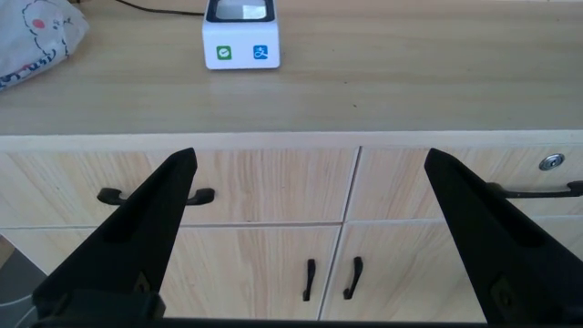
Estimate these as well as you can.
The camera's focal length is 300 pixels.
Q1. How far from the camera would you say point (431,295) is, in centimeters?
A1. Around 56.6 cm

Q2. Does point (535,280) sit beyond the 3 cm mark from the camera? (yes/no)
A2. Yes

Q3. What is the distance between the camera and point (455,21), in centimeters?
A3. Around 54.7 cm

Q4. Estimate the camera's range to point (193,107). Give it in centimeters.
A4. Around 31.9 cm

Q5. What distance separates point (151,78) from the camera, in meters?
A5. Around 0.364 m

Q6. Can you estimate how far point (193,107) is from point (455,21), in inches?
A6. Around 20.0 in

